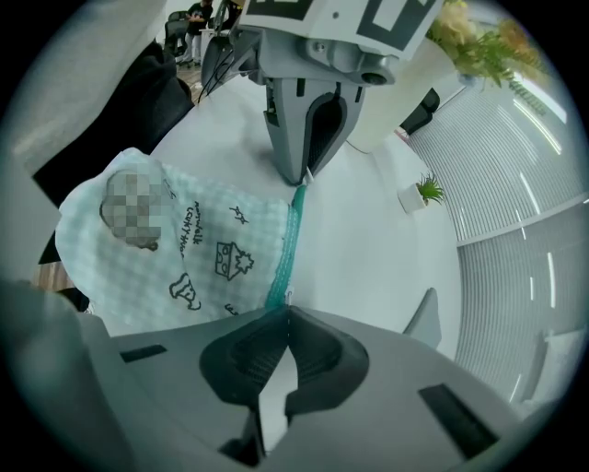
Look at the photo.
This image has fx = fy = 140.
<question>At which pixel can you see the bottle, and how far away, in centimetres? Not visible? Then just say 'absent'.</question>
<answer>absent</answer>
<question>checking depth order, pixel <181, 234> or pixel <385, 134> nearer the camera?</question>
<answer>pixel <181, 234></answer>
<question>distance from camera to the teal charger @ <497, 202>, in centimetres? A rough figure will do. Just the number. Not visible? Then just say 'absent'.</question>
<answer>absent</answer>
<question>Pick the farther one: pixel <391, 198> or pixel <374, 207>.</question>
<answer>pixel <391, 198></answer>
